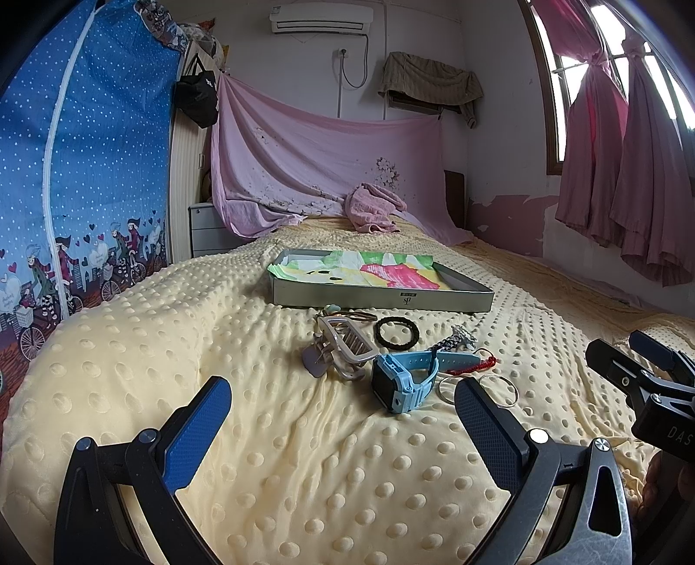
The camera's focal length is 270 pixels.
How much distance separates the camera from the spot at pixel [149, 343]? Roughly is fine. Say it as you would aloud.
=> Fifteen centimetres
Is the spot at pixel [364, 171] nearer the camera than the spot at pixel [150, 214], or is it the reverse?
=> The spot at pixel [150, 214]
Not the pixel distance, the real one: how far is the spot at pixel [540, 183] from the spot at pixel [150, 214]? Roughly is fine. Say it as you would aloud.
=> One hundred ninety-one centimetres
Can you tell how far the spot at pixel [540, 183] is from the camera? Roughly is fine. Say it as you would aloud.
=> One hundred seven centimetres
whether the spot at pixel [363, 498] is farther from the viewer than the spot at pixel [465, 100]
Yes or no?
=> No
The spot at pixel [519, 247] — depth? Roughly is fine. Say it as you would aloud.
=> One hundred thirty-three centimetres
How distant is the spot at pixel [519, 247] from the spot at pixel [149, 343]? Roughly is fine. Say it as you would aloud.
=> One hundred seventy-two centimetres
